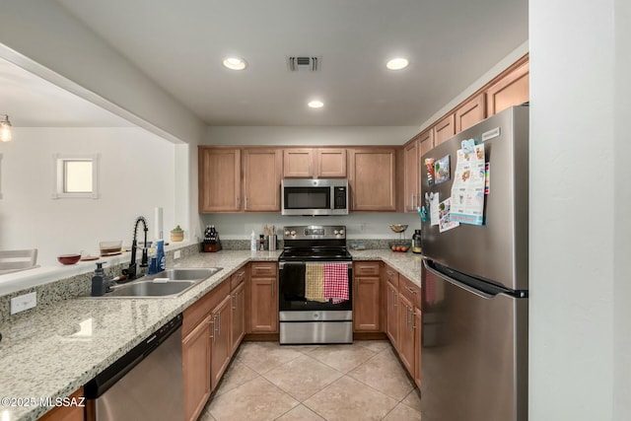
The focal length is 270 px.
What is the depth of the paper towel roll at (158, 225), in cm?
277.1
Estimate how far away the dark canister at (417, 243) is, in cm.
322.5
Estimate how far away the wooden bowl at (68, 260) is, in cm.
168.4
